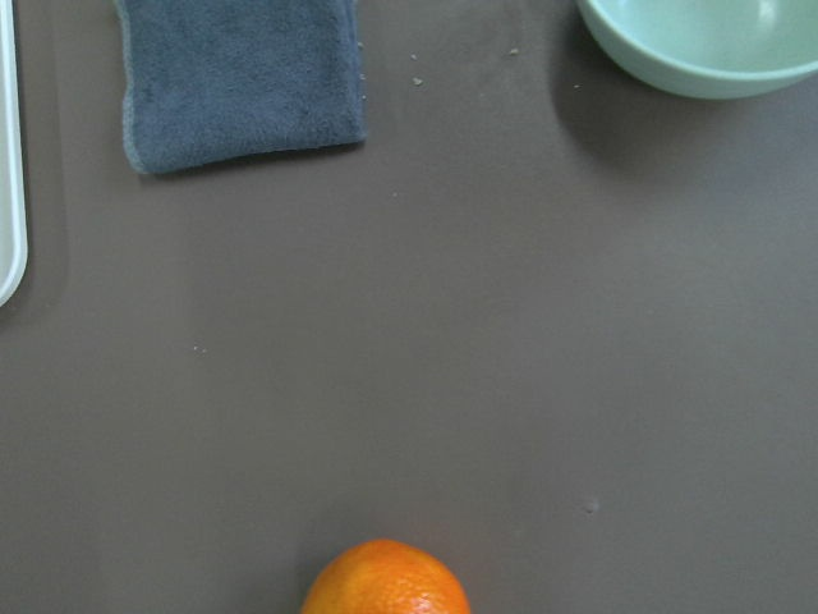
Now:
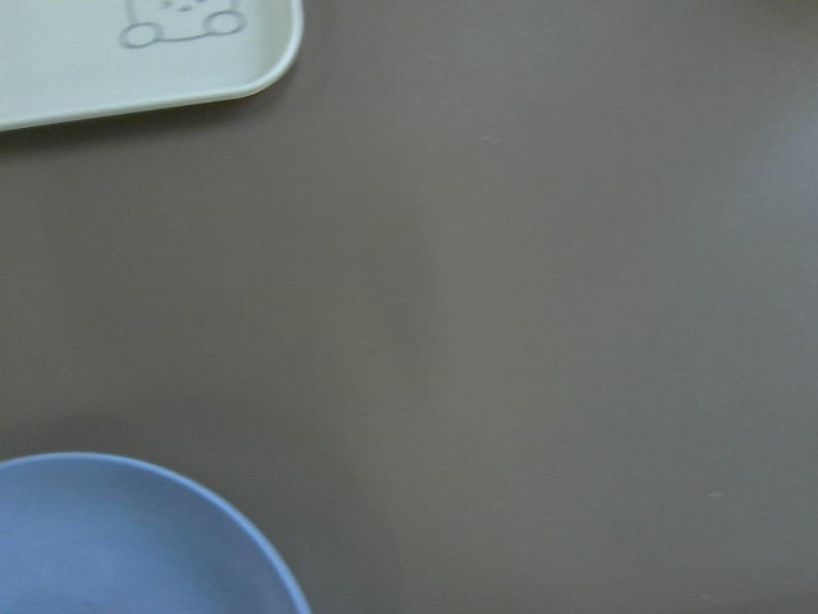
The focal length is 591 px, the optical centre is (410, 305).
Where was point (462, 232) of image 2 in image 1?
[168, 444]
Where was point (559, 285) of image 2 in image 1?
[255, 499]
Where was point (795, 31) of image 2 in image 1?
[497, 233]
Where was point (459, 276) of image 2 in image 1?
[164, 488]
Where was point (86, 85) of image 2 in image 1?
out of view
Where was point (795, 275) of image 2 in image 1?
[492, 494]
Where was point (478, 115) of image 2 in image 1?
[188, 329]
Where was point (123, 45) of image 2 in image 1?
out of view
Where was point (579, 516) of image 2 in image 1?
out of view
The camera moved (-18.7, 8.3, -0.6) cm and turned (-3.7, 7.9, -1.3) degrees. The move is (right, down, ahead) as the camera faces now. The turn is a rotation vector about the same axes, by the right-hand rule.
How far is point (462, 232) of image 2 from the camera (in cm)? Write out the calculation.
Match in image 1: (168, 444)
Lens distortion: small
Without the rotation = (168, 444) rotated by (3.7, -7.9, 1.3) degrees = (68, 406)
Shift in x = 68 - 462 = -394 px
Pixels from centre = 68 - 410 = -342 px
Depth = (focal length × move right - pixels from centre × move ahead) / shift = (591 × (-18.7) - (-342) × (-0.6)) / (-394) = (-11051.7 - 205.2) / (-394) = -11256.9 / (-394) = 28.6 cm
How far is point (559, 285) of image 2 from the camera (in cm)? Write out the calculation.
Match in image 1: (255, 499)
Lens distortion: small
Without the rotation = (255, 499) rotated by (3.7, -7.9, 1.3) degrees = (164, 461)
Shift in x = 164 - 559 = -395 px
Pixels from centre = 164 - 410 = -246 px
Depth = (focal length × move right - pixels from centre × move ahead) / shift = (591 × (-18.7) - (-246) × (-0.6)) / (-395) = (-11051.7 - 147.6) / (-395) = -11199.3 / (-395) = 28.4 cm
